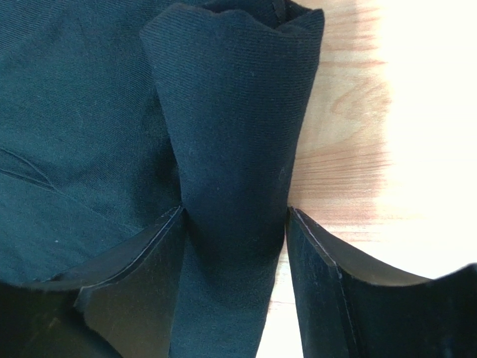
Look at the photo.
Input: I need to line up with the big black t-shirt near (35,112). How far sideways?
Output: Probably 9.8 cm to the left.
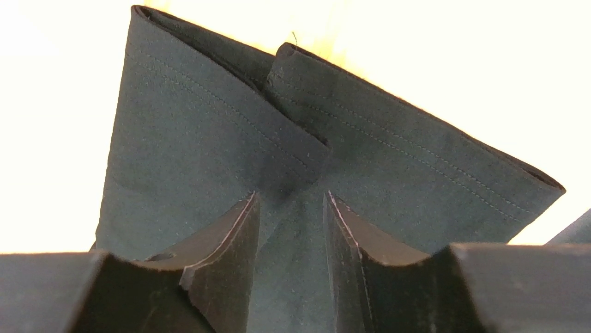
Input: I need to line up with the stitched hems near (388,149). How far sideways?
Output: Probably 5.3 cm to the right.
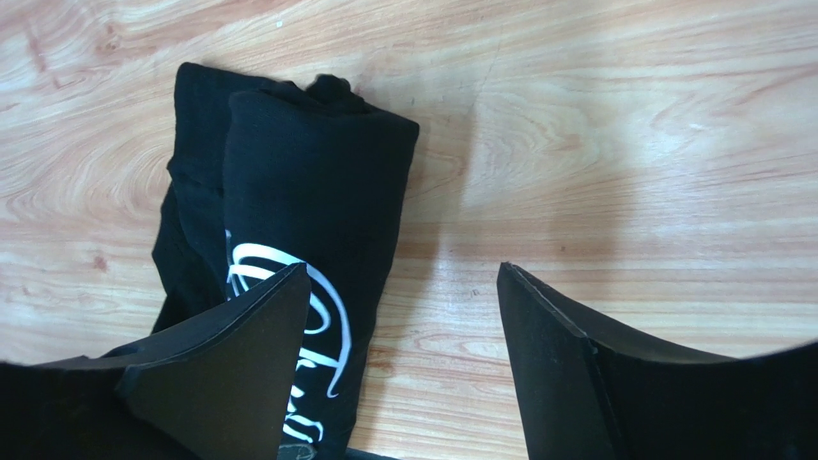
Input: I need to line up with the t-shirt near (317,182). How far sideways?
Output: Probably 3.4 cm to the left.
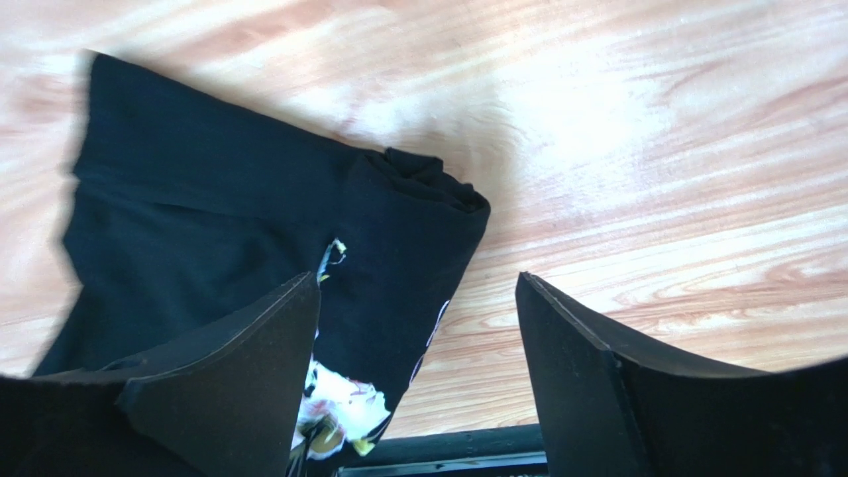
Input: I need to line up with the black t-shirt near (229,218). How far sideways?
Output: Probably 11.3 cm to the left.
